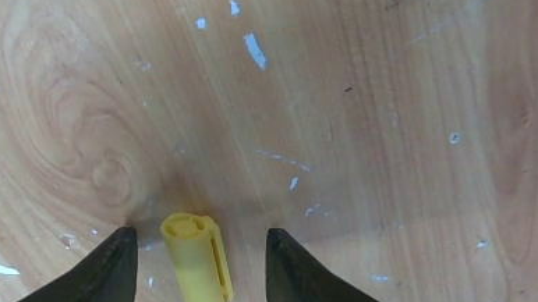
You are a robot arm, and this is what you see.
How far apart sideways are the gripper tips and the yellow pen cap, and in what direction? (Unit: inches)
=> 0.1 inches right
